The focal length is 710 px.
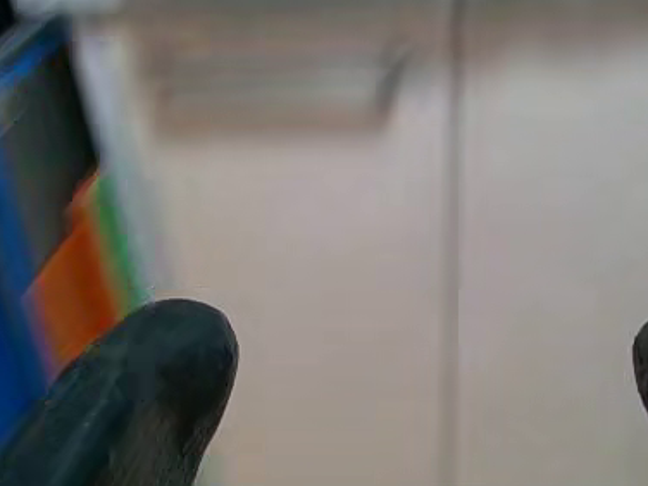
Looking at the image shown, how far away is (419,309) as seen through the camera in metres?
0.660

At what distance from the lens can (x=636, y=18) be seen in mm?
505

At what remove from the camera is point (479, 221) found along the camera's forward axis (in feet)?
1.986

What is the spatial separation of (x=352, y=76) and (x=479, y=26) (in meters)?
0.104

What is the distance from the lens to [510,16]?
51.8cm

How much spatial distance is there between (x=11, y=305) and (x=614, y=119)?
0.495 m

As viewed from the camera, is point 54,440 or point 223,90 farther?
point 223,90

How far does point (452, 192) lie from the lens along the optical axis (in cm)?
59.4

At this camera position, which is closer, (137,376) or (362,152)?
(137,376)

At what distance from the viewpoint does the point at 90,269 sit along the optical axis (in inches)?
24.39

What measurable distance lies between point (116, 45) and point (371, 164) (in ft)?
0.723

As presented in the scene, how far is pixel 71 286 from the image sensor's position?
60.2 centimetres

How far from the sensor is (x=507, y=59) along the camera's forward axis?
0.534m

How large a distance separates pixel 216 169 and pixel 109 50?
123 millimetres

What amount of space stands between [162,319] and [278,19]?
0.472m

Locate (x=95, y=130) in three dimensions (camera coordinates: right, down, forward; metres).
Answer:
(-0.201, -0.099, 0.634)

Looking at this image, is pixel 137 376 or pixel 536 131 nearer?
pixel 137 376

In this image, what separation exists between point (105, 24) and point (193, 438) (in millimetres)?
518

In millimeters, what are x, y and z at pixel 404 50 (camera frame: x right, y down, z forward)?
(62, -148, 540)

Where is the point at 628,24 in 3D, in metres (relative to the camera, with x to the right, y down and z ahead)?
(0.228, -0.164, 0.509)

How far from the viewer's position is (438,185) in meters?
0.592
